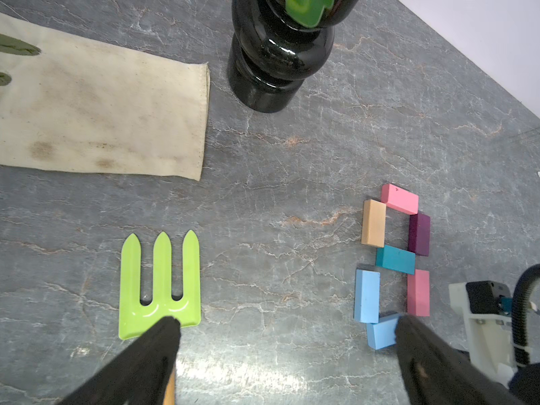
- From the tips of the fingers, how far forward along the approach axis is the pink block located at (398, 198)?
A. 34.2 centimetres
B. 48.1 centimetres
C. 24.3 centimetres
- C
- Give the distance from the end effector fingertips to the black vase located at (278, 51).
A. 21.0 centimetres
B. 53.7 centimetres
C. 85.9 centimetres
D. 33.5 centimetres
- A
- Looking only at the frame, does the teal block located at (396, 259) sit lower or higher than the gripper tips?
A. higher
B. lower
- A
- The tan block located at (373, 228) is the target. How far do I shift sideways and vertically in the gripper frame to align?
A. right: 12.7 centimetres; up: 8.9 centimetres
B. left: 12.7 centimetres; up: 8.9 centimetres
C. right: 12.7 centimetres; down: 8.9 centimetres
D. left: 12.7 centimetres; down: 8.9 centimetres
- C
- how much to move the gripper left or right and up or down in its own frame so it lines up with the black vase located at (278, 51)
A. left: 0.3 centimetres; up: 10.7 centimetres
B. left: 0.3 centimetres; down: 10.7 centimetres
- A
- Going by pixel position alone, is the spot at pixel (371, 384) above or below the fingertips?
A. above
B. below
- B
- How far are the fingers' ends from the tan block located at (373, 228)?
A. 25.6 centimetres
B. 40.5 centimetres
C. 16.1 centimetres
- A
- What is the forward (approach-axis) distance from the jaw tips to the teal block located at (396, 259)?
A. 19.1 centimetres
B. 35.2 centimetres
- A
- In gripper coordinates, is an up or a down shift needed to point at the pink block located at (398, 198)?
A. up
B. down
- B
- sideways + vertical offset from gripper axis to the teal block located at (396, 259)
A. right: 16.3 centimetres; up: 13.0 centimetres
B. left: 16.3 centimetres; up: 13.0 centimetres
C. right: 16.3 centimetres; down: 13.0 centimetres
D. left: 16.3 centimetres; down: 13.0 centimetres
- C
